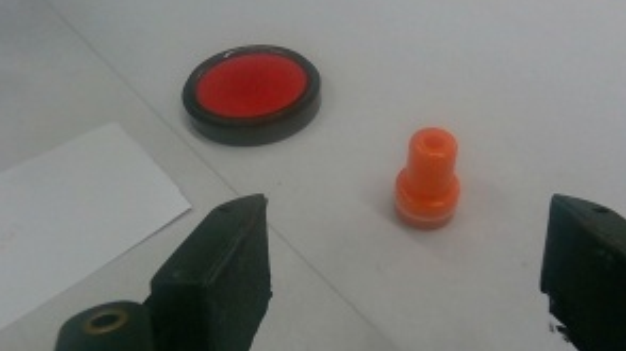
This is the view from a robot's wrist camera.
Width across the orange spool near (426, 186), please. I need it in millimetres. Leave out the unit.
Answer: 24
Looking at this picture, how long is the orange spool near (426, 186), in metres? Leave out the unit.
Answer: 0.040
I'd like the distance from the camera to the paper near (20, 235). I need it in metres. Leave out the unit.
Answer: 0.188
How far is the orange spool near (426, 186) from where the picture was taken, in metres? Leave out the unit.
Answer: 0.175
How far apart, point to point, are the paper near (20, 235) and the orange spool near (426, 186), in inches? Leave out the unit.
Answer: 6.6
